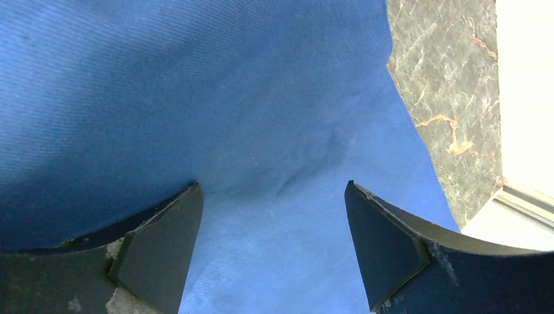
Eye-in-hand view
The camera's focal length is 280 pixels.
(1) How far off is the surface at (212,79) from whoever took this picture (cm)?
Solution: 12.9 cm or so.
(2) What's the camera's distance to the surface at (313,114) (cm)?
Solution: Looks like 16.4 cm.
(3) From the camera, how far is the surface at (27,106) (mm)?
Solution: Maybe 102 mm.
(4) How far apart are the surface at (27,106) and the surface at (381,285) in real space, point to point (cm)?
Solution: Just about 14.2 cm.
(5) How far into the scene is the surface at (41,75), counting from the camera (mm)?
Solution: About 100 mm from the camera.
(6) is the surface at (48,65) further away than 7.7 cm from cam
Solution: Yes
